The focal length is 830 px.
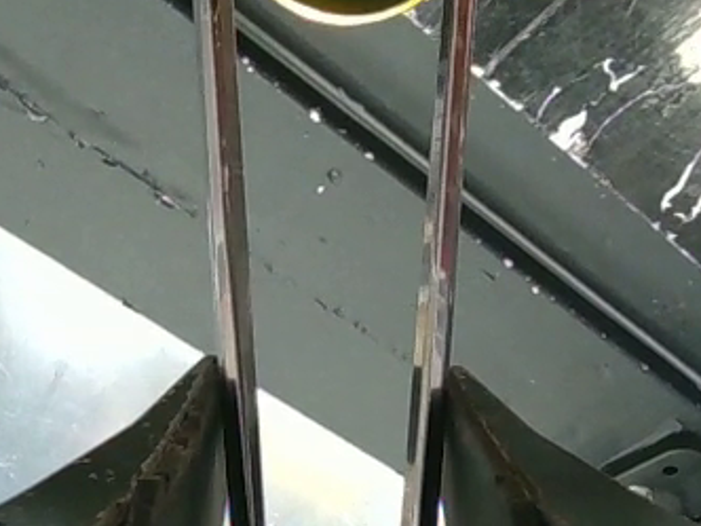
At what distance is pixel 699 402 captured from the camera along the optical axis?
0.32 m

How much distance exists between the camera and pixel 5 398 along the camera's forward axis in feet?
1.23

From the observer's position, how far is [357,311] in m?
0.31

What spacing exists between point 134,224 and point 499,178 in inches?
5.14

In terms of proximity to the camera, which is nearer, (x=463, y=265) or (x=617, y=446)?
(x=463, y=265)

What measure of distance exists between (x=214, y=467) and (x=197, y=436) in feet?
0.05

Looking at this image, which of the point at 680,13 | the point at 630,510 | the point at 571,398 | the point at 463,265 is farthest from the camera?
the point at 571,398

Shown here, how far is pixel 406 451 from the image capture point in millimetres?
356

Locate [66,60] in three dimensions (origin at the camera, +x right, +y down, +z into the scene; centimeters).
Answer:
(-8.9, -6.4, 25.9)

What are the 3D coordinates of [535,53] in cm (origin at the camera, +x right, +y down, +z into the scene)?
(5.3, -6.1, 24.0)

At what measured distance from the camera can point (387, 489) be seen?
1.247 feet

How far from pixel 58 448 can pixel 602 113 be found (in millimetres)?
294

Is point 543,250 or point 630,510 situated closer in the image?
point 630,510

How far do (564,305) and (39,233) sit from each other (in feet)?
0.64

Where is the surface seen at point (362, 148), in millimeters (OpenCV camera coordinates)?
(4, -37, 270)

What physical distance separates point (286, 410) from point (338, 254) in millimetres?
91

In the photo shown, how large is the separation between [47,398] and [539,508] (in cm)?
33.1

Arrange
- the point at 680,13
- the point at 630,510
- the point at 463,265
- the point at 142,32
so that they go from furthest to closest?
the point at 463,265 > the point at 142,32 > the point at 680,13 > the point at 630,510

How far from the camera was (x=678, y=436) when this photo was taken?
333mm

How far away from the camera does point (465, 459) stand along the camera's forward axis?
10.9 cm

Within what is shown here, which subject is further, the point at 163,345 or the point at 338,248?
the point at 163,345

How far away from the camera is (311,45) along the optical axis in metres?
0.26

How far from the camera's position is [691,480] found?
1.112 feet
